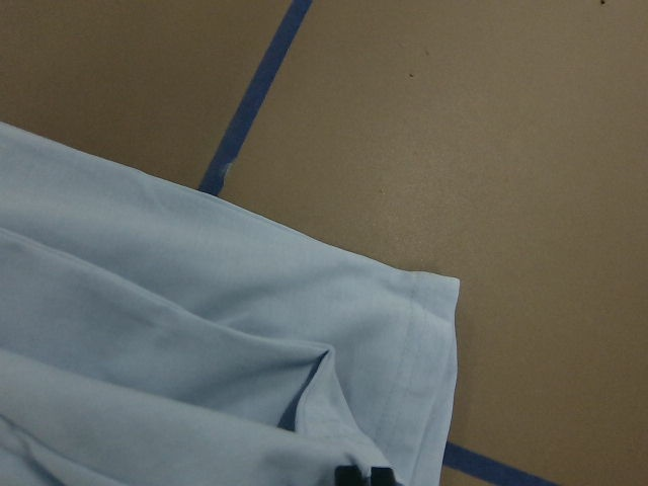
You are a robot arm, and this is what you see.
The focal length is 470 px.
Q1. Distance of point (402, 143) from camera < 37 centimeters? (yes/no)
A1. yes

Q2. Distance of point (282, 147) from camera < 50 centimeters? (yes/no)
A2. yes

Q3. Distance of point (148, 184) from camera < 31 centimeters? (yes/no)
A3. yes

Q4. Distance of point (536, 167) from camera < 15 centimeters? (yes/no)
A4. no

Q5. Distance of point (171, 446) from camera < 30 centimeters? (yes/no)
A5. yes

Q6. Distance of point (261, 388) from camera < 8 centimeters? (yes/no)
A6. no

